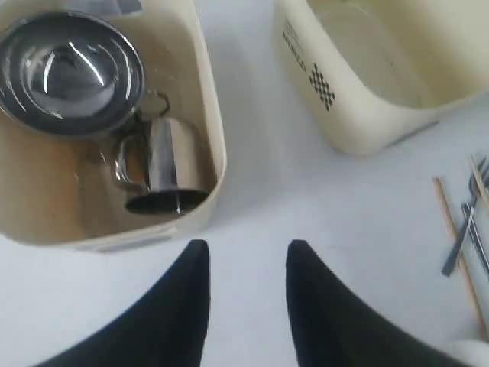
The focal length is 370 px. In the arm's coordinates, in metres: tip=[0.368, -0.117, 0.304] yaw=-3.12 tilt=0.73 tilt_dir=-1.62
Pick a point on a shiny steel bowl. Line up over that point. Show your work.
Shiny steel bowl: at (72, 82)
Going straight down, the gripper lands at: (226, 299)
Offset right in the picture ≈ -0.136 m
Offset up in the picture ≈ 0.167 m
Picture right, in the arm's axes = (cos(yaw), sin(yaw)) = (cos(-3.12), sin(-3.12)) = (-1.000, -0.022)
Picture up, in the arm's axes = (-sin(yaw), cos(yaw)) = (0.022, -1.000)
Move = offset right * picture right + offset up * picture up = -0.136 * (-1.000, -0.022) + 0.167 * (0.022, -1.000) = (0.140, -0.164) m
Goal = tip + move = (0.368, -0.117) + (0.140, -0.164) = (0.508, -0.281) m
Length of the move = sqrt(0.140^2 + (-0.164)^2) = 0.216 m
Already lined up (within 0.02 m)? 0.216 >= 0.02, so no
